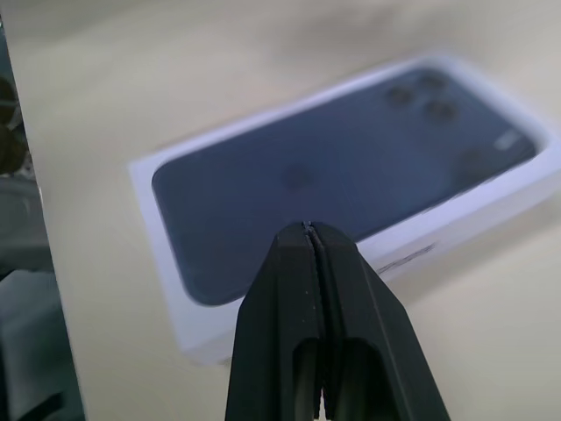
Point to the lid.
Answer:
[333,175]

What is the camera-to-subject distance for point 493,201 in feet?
0.411

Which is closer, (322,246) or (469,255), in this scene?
(322,246)

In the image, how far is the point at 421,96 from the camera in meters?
0.164

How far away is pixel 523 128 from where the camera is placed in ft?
0.455

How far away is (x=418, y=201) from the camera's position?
0.407 feet

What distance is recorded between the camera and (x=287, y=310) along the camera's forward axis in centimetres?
6.2

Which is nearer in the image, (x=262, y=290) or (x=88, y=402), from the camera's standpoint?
(x=262, y=290)

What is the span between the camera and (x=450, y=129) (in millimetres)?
143

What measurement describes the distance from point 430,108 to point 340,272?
4.61 inches

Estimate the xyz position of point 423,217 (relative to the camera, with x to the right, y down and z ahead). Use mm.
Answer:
(52, 2, 121)

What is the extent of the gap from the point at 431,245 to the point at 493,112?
66 mm

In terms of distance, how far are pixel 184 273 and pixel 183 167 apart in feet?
0.171

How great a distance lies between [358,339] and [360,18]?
223mm

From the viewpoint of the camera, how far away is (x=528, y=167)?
129mm

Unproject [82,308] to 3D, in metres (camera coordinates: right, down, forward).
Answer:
(-0.085, 0.043, 0.151)

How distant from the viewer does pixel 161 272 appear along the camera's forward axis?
123 mm
